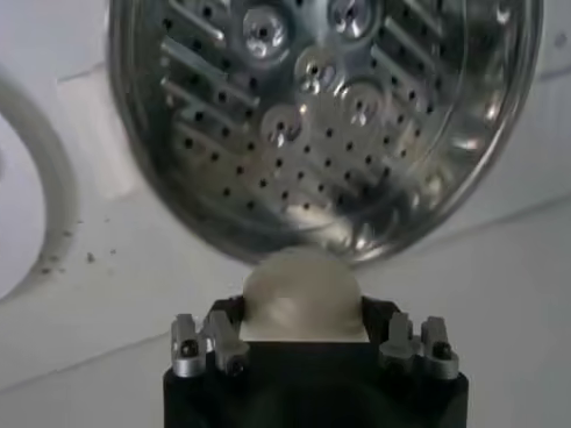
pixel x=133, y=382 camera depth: 49.7 cm.
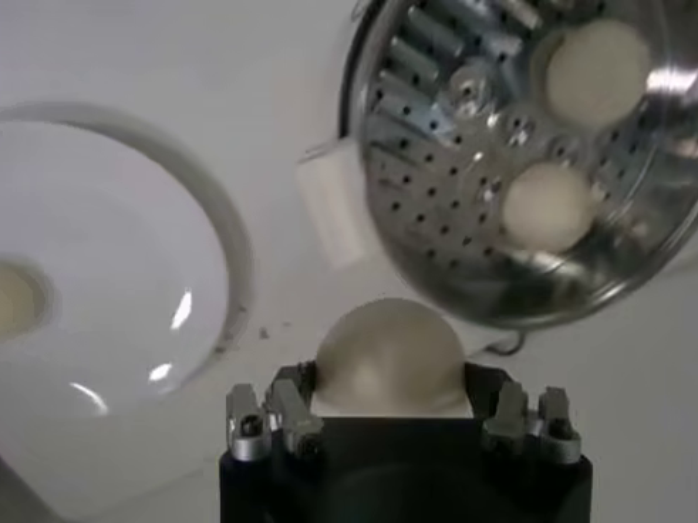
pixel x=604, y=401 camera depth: 71.1 cm.
